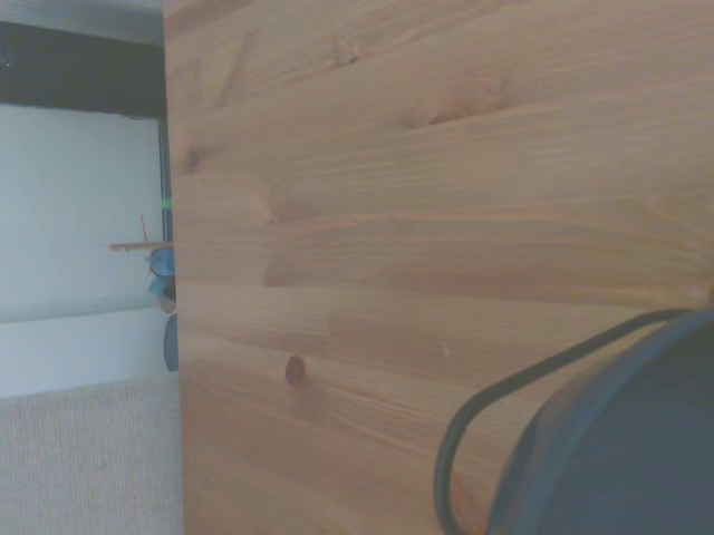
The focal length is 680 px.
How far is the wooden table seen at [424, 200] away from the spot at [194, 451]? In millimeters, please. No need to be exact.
357 millimetres

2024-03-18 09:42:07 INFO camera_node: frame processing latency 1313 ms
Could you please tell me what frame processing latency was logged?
It was 1313 ms.

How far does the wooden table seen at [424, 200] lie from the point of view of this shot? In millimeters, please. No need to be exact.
373 millimetres

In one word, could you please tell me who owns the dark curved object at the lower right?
Unknown; the photo can't tell me that.

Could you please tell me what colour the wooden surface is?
The wooden surface is light brown.

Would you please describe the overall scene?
A wooden surface with visible grain and knots fills most of the view, and a dark rounded object with a curved bar beside it sits at the lower right. Along the left side, past the edge of the wood, there are pale areas, a dark band and a few small colourful items in the background.

